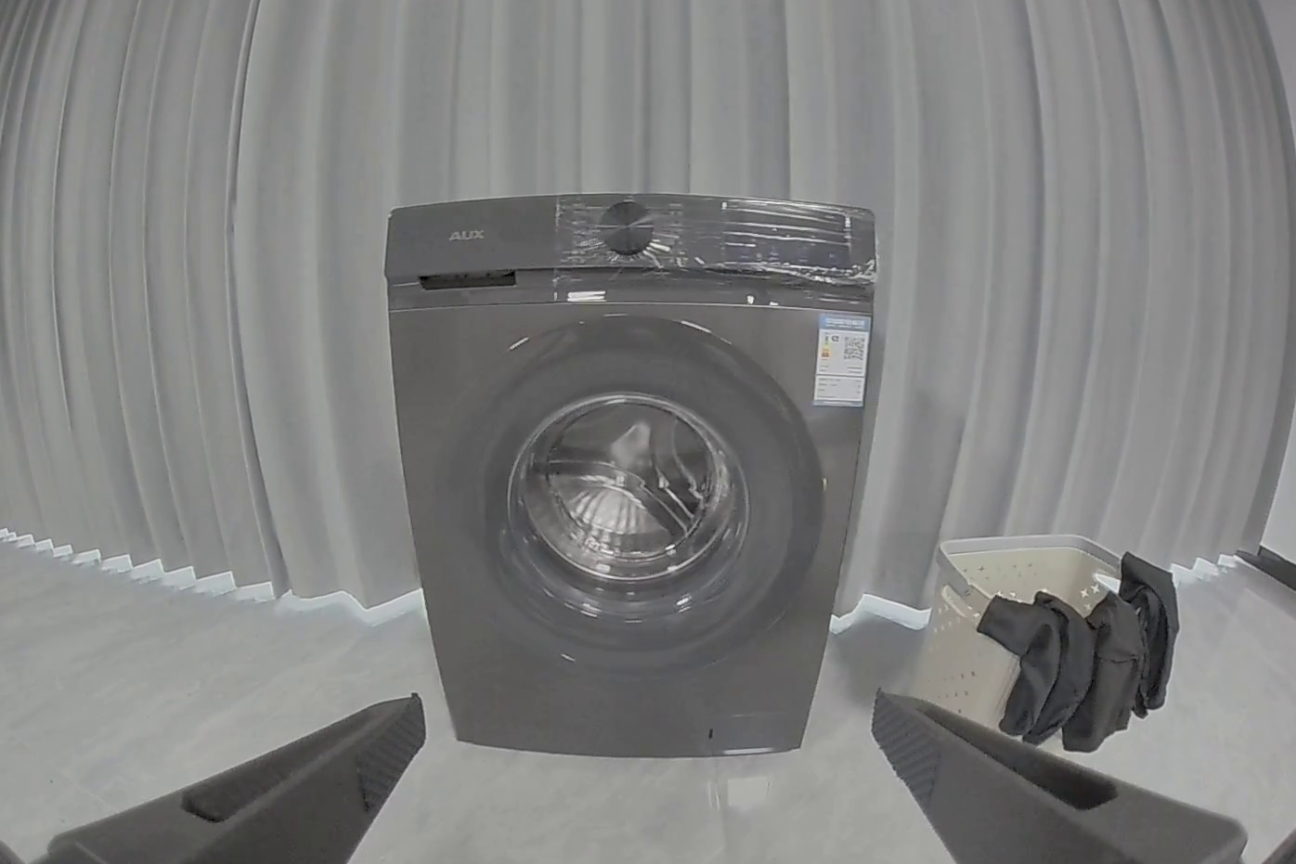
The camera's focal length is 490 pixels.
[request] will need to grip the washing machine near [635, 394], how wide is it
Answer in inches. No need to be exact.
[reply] 23 in.
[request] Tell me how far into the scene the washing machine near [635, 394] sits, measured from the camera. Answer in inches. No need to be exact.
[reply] 22 in.
